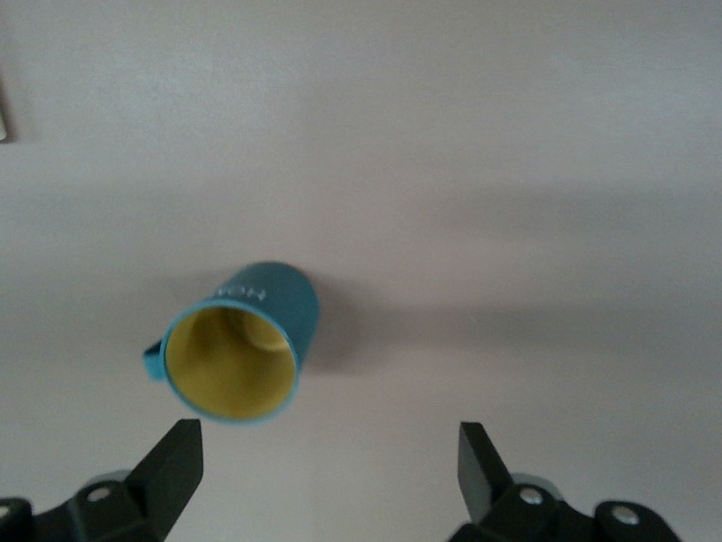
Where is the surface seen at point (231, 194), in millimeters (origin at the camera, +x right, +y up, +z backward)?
(-96, 57, -318)

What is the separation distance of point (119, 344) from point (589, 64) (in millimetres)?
409

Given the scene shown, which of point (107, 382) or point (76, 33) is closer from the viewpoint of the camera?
point (76, 33)

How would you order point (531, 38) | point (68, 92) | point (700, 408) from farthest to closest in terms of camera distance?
point (700, 408) > point (68, 92) > point (531, 38)

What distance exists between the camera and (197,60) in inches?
11.48

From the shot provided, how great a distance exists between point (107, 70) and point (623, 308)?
408 millimetres

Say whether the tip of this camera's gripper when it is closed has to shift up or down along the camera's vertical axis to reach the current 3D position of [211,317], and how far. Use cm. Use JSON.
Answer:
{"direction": "up", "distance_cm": 2.7}

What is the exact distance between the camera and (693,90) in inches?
10.97

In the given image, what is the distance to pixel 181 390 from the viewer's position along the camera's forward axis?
268mm

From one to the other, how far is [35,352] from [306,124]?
11.97 inches

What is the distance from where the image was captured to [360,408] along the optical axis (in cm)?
36.7

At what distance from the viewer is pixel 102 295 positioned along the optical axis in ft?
1.149

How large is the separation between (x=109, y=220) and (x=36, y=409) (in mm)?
200

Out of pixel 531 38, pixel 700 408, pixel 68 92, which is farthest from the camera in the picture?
pixel 700 408

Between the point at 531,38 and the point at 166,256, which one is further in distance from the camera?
the point at 166,256

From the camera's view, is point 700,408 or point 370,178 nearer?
point 370,178

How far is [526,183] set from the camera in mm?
303

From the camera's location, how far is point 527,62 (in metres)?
0.280

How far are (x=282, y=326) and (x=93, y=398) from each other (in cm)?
24.3

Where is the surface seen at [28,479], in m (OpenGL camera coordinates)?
(-0.320, -0.197, -0.413)

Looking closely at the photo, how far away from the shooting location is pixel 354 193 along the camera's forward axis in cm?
31.3

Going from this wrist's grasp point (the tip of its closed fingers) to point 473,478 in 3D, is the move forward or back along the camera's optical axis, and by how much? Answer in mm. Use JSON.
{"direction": "back", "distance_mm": 35}

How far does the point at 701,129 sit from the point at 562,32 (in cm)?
11.4

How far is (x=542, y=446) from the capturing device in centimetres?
36.8

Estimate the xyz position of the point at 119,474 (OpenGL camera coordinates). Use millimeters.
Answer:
(-230, -190, -406)

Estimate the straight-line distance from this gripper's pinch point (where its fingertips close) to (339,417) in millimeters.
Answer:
217

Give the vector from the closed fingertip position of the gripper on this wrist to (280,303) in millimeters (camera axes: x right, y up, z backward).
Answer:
(-41, 41, -107)
